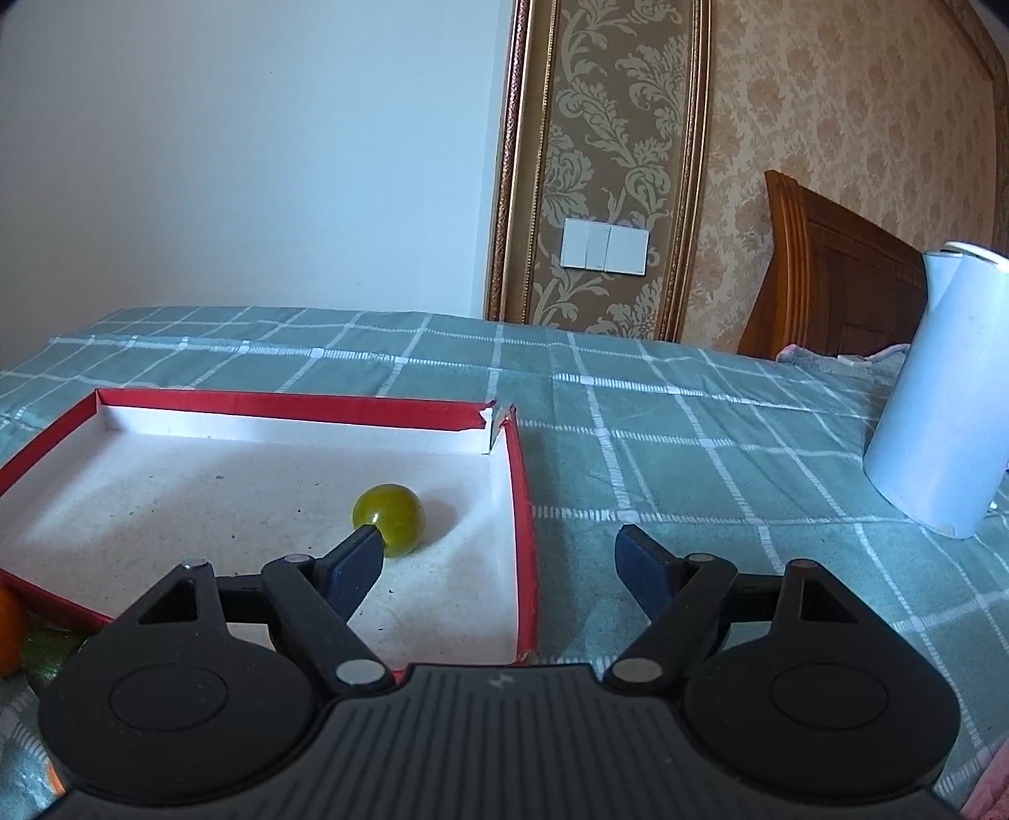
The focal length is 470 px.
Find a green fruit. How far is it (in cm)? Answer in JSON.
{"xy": [395, 515], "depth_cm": 20.5}
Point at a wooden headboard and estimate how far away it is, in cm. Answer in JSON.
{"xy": [833, 272], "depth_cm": 89.7}
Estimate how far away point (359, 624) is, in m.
0.180
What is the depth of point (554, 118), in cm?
68.2
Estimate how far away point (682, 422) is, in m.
0.388
